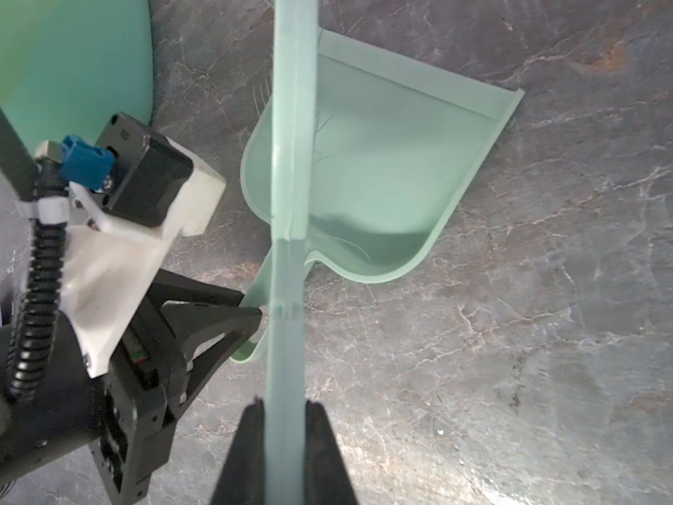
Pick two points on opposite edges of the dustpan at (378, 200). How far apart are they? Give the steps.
True size ≈ 12.9 cm
Edges: (354, 280), (421, 63)
Size in pixels = √((421 - 354)² + (280 - 63)²) = 227 px
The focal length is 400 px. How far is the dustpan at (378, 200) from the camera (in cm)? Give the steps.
Depth = focal length × true size / size in pixels = 400 × 12.9 / 227 = 22.7 cm
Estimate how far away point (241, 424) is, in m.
0.084
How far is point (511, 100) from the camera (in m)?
0.214
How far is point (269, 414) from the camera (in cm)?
8.0
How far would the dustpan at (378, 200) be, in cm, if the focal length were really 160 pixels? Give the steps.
Depth = focal length × true size / size in pixels = 160 × 12.9 / 227 = 9.1 cm
